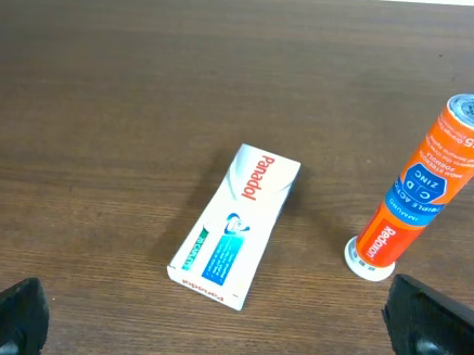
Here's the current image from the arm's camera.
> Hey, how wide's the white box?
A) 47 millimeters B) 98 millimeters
A
